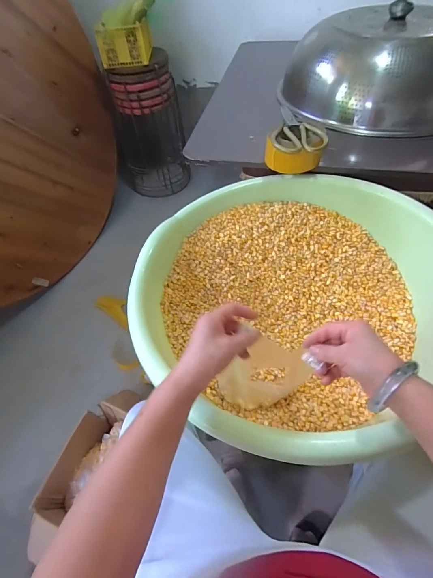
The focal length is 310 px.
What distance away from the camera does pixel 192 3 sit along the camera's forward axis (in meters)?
1.299

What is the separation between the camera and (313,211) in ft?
2.307

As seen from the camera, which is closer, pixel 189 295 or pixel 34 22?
pixel 189 295

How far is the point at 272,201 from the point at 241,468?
70.3 centimetres

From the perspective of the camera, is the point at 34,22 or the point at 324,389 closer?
the point at 324,389

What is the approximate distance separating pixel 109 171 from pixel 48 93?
15.43 inches

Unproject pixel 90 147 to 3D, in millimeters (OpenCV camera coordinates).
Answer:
(-577, -647, 1405)

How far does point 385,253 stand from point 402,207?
0.324 feet

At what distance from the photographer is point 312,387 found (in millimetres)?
580

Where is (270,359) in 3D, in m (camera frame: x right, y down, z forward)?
(0.104, 0.134, 0.591)

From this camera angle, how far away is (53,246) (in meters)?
1.277

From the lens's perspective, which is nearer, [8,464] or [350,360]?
[350,360]

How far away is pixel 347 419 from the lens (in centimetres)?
51.2

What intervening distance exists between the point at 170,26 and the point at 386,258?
1.431m

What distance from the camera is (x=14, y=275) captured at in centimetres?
115.4

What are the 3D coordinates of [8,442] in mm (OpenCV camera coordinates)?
(-649, 478, 961)

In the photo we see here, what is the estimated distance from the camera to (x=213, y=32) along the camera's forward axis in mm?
1372

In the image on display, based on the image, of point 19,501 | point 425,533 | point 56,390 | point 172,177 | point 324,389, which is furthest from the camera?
point 172,177

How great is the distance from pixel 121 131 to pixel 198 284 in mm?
1162

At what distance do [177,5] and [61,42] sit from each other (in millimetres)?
522

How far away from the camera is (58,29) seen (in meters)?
1.161

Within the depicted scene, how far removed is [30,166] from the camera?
1194 mm

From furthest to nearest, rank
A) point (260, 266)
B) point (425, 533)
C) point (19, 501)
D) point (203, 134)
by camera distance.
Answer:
point (19, 501)
point (203, 134)
point (260, 266)
point (425, 533)
